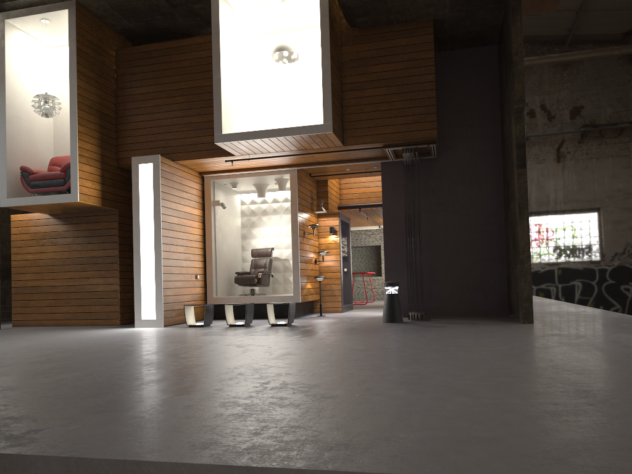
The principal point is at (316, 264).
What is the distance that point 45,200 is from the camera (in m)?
9.53

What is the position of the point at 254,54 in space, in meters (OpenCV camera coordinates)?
(-1.21, -4.12, 10.74)

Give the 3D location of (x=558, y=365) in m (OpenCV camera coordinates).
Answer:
(1.92, 0.80, 4.32)

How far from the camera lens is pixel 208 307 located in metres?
9.52

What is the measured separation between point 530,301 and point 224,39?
6547 mm

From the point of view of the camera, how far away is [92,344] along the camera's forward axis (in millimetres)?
7096

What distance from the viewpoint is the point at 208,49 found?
10141 millimetres

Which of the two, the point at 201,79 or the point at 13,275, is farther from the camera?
the point at 13,275

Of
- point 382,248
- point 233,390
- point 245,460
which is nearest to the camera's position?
point 245,460

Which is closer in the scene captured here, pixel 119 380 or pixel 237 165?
pixel 119 380

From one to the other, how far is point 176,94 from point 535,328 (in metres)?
7.49

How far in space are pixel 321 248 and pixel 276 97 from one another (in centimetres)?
360

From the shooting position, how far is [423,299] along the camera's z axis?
31.8ft

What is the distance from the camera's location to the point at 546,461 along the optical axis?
2.09m

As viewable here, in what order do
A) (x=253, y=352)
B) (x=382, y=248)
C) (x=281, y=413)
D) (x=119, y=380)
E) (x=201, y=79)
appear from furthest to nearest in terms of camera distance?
(x=382, y=248), (x=201, y=79), (x=253, y=352), (x=119, y=380), (x=281, y=413)

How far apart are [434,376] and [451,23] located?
7.46 m

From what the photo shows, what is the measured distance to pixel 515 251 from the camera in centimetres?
871

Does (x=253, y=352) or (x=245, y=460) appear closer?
(x=245, y=460)

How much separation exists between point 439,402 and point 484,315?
7472 mm

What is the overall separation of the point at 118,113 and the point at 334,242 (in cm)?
525

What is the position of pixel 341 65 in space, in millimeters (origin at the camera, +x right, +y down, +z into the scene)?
(447, -3474, 9533)

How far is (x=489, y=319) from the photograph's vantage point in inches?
364

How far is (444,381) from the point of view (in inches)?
149
